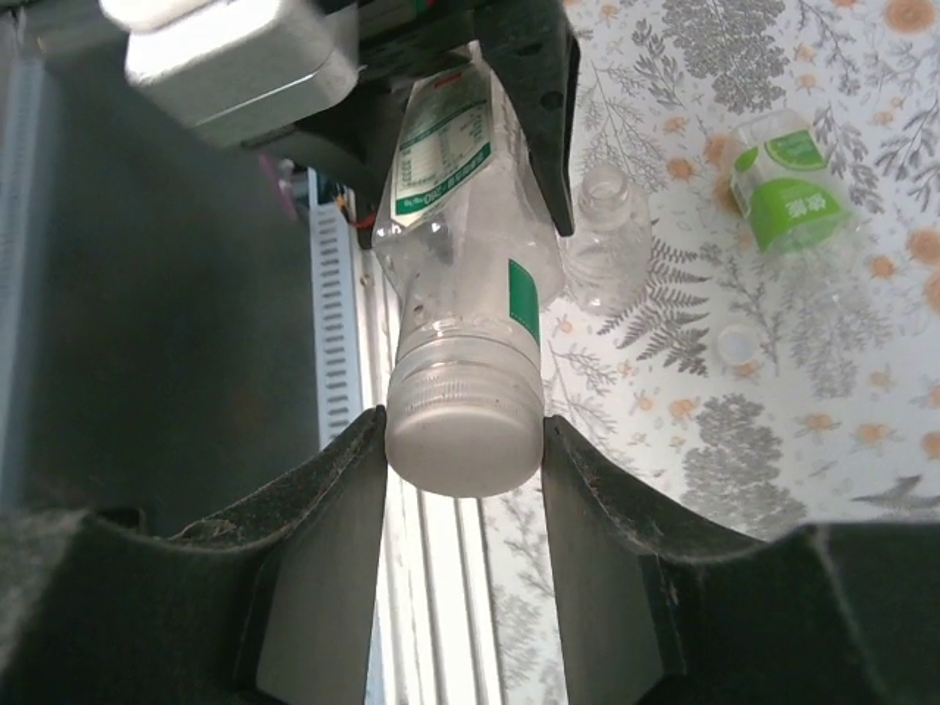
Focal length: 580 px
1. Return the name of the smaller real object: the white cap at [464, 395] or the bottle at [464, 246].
the white cap
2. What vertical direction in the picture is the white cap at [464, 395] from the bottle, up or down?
down
